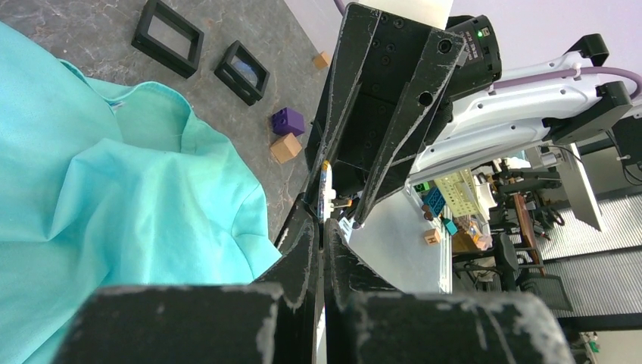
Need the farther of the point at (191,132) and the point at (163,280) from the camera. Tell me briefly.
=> That's the point at (191,132).
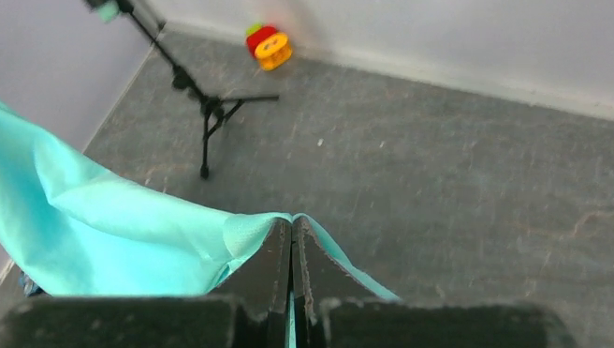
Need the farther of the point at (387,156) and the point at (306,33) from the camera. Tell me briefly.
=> That's the point at (306,33).
